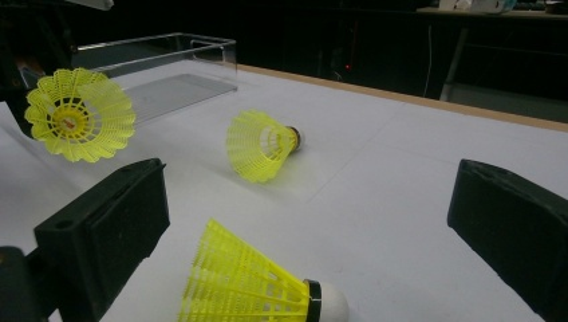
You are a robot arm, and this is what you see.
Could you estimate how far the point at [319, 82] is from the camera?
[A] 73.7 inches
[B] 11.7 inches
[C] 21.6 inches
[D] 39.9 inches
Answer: C
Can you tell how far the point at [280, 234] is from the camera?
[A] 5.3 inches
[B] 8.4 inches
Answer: B
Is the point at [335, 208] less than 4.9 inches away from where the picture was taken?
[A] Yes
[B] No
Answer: B
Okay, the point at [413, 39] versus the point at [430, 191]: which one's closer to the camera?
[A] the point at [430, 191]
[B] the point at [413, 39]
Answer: A
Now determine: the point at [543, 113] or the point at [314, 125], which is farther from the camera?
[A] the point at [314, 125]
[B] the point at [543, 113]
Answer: B
